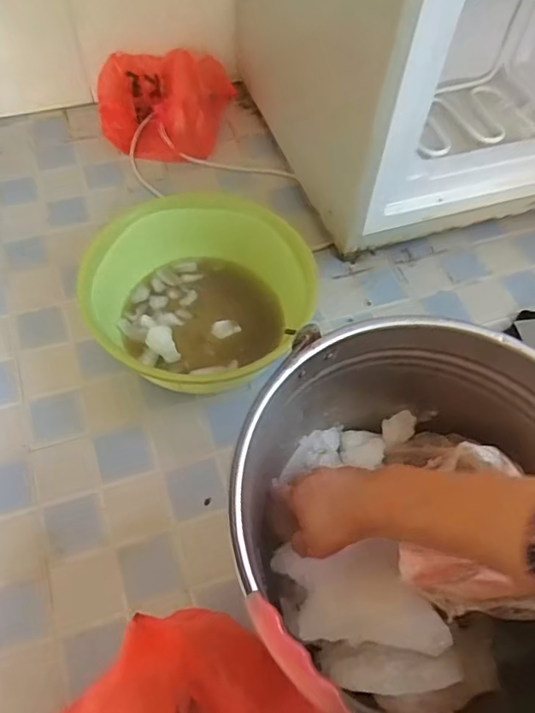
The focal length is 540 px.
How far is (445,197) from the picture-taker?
2.808 feet

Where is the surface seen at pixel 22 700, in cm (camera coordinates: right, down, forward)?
(-24.8, 34.9, 54.9)

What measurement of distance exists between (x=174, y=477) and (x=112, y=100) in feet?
2.237

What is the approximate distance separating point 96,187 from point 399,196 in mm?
496

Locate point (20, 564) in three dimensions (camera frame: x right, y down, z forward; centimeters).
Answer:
(-27.9, 23.5, 61.3)

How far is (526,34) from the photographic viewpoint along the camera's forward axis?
909 mm

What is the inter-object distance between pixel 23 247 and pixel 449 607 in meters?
0.767

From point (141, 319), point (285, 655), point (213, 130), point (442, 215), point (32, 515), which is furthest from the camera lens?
point (213, 130)

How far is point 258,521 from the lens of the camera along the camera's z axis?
0.520 meters

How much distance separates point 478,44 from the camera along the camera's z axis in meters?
0.911

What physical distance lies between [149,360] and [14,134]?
55.9 cm

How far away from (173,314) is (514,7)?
28.11 inches

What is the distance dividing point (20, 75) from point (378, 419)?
0.926 meters

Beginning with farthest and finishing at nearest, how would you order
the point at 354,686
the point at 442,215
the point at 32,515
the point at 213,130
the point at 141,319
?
the point at 213,130
the point at 442,215
the point at 141,319
the point at 32,515
the point at 354,686

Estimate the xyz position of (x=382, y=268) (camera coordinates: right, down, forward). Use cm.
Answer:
(18.9, -14.4, 89.1)

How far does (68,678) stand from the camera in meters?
0.559

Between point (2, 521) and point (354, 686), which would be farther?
point (2, 521)

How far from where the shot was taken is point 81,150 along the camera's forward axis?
944mm

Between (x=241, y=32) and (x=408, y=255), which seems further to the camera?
(x=241, y=32)

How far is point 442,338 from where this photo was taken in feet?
1.617

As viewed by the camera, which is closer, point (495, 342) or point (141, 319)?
point (495, 342)

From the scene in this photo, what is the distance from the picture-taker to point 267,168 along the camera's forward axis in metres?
0.970

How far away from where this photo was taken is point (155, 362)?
28.98 inches
